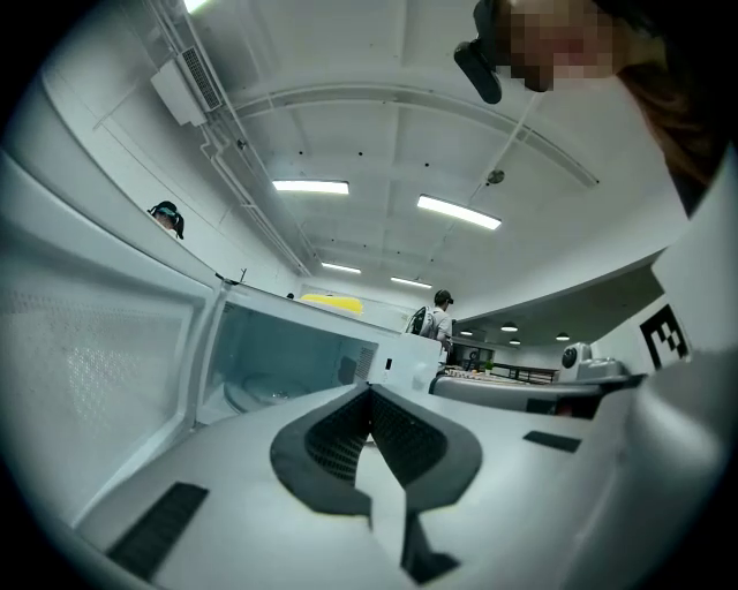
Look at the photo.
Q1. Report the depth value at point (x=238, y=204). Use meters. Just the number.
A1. 2.81

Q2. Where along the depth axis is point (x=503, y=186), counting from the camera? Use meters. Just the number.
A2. 2.01

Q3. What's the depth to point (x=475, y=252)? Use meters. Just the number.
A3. 3.70

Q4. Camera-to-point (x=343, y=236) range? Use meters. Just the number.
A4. 4.43

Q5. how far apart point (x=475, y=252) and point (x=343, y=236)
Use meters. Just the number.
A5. 3.34

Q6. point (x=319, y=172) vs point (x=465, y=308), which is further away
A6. point (x=465, y=308)

